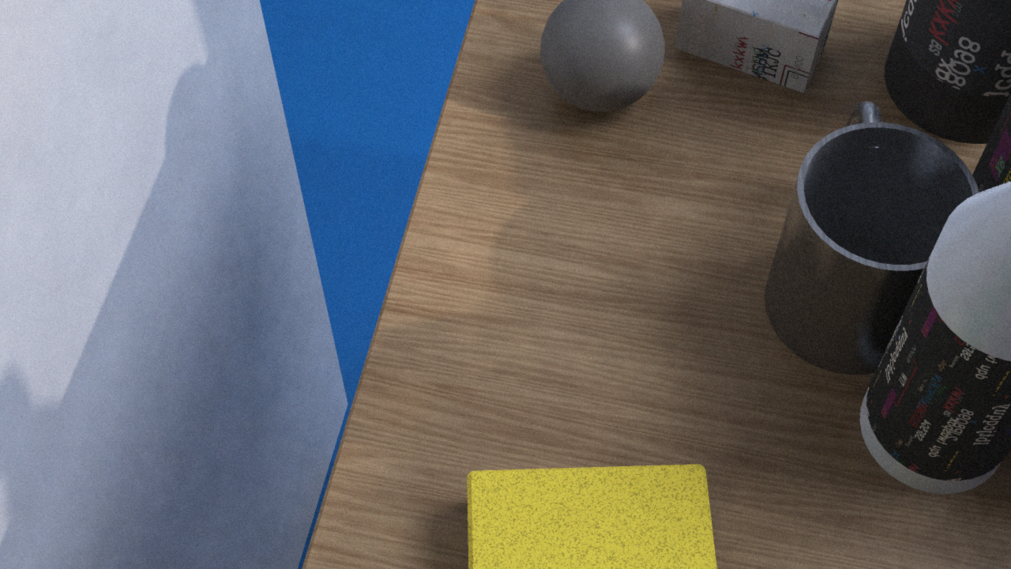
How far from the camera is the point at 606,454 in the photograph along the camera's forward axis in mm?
665

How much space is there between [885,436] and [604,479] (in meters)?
0.133

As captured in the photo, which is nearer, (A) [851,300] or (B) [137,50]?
(A) [851,300]

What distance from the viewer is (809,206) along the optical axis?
27.09 inches

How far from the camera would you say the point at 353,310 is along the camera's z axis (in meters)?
1.679

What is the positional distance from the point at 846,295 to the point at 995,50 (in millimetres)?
166

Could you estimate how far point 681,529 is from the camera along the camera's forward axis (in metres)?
0.609

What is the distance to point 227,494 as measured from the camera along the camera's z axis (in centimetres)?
119.7

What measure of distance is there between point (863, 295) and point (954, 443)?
0.247 ft

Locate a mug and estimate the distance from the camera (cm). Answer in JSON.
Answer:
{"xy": [872, 217], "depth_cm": 70.5}

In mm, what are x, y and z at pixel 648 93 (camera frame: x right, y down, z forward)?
(79, -106, 780)

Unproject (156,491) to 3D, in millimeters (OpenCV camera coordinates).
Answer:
(-253, 150, 1017)

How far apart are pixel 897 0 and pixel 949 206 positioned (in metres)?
0.208

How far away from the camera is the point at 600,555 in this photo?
1.978 feet

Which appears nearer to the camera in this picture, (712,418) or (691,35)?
(712,418)

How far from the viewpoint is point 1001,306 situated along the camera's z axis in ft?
1.726

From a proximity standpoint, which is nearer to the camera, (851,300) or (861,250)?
(851,300)

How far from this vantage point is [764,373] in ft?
2.254
